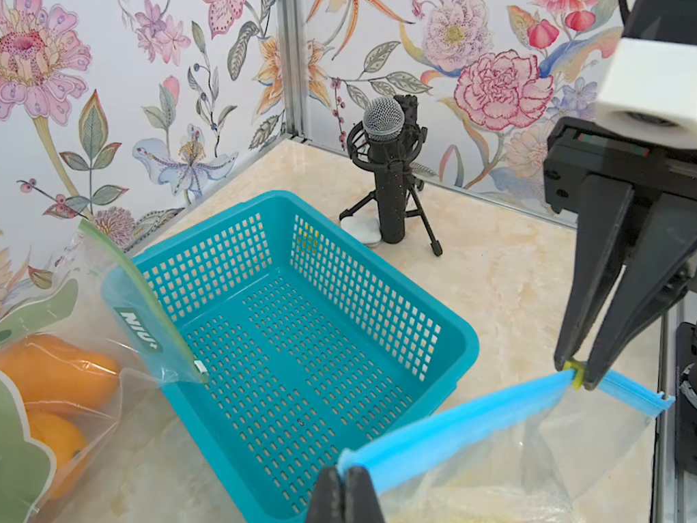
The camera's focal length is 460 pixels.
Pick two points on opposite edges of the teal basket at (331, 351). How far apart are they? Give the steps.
Actual size ≈ 26.1 cm
Edges: (186, 425), (373, 254)
Size in the image = √((373 − 186)² + (425 − 254)²) = 253 px
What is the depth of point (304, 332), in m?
0.581
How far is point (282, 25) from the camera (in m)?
0.907
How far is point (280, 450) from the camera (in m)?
0.469
